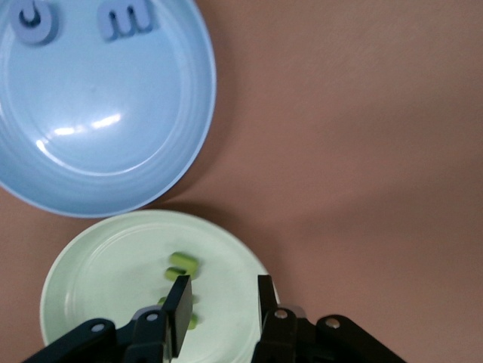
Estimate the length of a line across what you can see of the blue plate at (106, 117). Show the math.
Physical size ≈ 13.6 cm
Edges: (107, 39), (107, 215)
Size in pixels = 215 - 39 = 176 px
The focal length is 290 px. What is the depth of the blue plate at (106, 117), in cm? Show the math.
Distance from the camera = focal length * physical size / size in pixels = 290 * 13.6 / 176 = 22.4 cm
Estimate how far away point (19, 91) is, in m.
0.229
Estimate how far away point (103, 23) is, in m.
0.219
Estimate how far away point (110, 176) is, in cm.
24.0
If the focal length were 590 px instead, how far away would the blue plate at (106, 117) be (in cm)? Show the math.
Distance from the camera = focal length * physical size / size in pixels = 590 * 13.6 / 176 = 45.6 cm
